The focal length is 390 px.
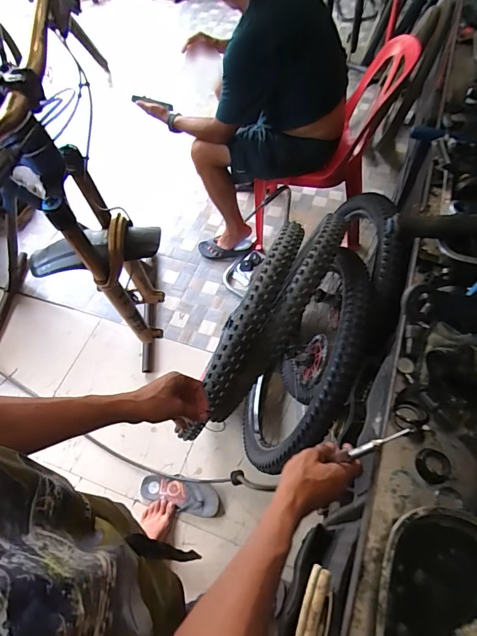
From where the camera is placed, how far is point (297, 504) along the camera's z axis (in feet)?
1.54

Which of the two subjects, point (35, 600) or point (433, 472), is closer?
point (35, 600)

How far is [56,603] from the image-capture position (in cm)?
25.6

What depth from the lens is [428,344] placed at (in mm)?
582

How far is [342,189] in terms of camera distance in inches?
78.49

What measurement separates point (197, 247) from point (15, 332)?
35.86 inches

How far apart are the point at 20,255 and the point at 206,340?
99.6cm

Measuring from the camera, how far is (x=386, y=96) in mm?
1384

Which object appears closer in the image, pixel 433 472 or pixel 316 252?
pixel 433 472

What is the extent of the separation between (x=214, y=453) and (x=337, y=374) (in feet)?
2.40

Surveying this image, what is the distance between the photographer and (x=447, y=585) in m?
0.46

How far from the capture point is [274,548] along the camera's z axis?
425 millimetres

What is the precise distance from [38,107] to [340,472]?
27.97 inches

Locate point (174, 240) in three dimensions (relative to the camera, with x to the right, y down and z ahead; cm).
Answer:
(-32.2, -38.9, 194.0)

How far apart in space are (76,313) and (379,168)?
68.15 inches

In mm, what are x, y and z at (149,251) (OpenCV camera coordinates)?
(-206, -154, 894)

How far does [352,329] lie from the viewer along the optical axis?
88.2 cm

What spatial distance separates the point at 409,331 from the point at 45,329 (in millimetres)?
1596

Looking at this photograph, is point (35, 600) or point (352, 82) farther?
point (352, 82)

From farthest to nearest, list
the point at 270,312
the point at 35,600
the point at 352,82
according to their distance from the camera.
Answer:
1. the point at 352,82
2. the point at 270,312
3. the point at 35,600

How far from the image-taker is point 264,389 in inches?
55.70

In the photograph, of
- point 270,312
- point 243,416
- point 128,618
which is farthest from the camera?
point 243,416

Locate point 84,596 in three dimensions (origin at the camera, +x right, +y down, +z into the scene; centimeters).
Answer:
(-11.3, 20.6, 28.6)
